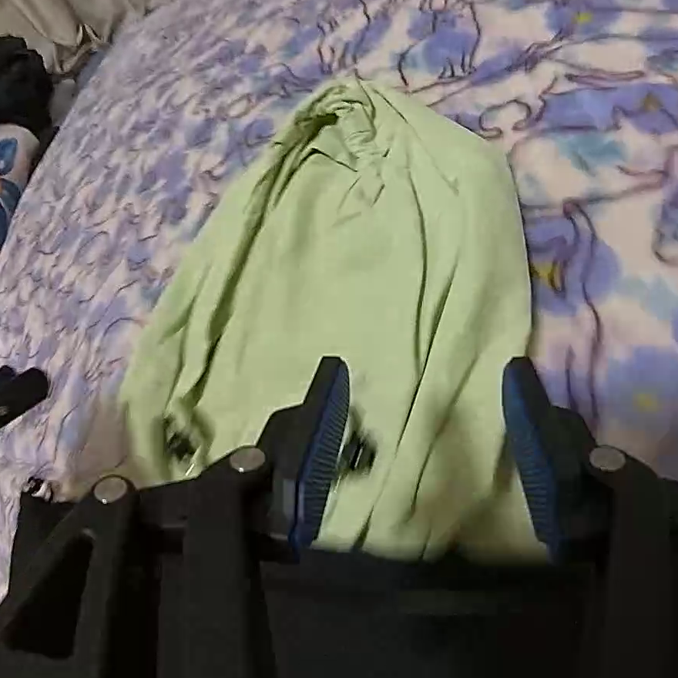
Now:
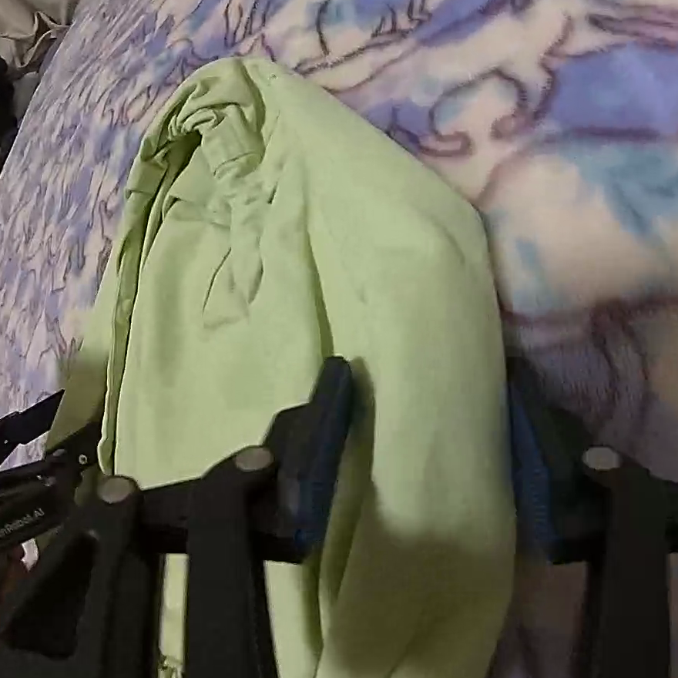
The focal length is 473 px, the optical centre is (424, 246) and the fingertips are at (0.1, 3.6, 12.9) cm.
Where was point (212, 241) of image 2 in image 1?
[344, 175]
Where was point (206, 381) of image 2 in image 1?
[335, 254]
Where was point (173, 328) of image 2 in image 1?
[309, 225]
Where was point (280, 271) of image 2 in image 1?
[395, 187]
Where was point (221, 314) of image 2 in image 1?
[352, 211]
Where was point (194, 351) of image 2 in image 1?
[325, 239]
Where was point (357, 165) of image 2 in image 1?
[447, 136]
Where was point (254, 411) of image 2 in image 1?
[367, 271]
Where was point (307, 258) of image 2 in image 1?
[410, 183]
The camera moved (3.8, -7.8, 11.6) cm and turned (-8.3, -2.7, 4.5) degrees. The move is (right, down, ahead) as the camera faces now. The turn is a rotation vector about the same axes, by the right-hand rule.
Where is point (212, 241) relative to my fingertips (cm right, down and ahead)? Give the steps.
Same point in image 1: (344, 175)
Lens distortion: too large to triangulate
Depth by eye ≈ 16.7 cm
Right of the camera ≈ -8.1 cm
Down from the camera ≈ -0.2 cm
From the fingertips = (right, down, depth) − fingertips = (-8.1, -0.2, 16.7) − (0.1, 3.6, 12.9) = (-8.2, -3.8, 3.8) cm
Is that point where the fingertips would close? no
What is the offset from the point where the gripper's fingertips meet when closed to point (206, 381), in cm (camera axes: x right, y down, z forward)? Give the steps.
Same point in image 1: (335, 254)
Lens distortion: too large to triangulate
Depth by eye ≈ 15.1 cm
Right of the camera ≈ -7.8 cm
Down from the camera ≈ 4.8 cm
From the fingertips = (right, down, depth) − fingertips = (-7.8, 4.8, 15.1) − (0.1, 3.6, 12.9) = (-7.9, 1.2, 2.2) cm
Is that point where the fingertips would close? no
